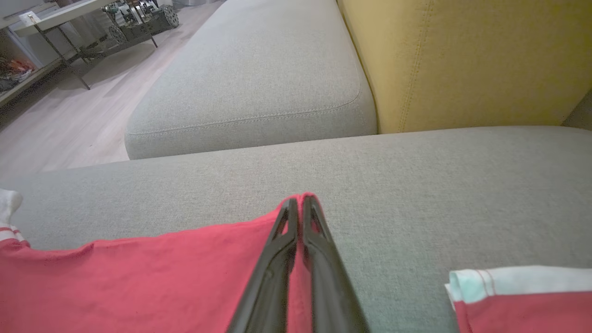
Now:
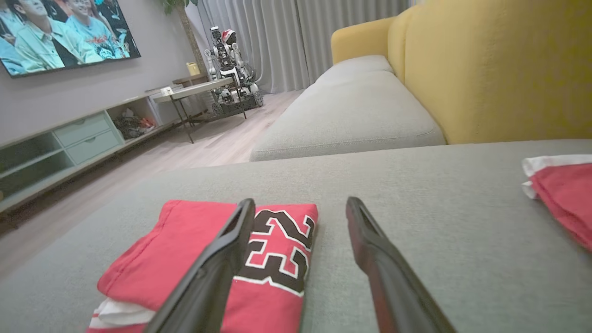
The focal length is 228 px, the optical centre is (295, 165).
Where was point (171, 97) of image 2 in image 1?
[37, 27]
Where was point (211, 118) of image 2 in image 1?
[110, 50]
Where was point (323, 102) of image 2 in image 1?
[226, 42]
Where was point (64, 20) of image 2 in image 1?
out of view
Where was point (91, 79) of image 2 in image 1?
out of view
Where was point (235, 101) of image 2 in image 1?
[139, 21]
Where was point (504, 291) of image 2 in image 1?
out of view
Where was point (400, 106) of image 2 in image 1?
[321, 53]
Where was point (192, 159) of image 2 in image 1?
[89, 114]
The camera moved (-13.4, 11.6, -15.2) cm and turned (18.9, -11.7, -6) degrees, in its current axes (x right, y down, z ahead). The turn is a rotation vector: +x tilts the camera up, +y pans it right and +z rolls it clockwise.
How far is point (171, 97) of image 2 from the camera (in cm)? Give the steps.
Match in image 1: (37, 27)
Lens distortion: too large to triangulate
Estimated depth ~ 198.2 cm
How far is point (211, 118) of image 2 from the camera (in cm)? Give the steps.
Match in image 1: (110, 50)
Lens distortion: too large to triangulate
Estimated depth ~ 264.6 cm
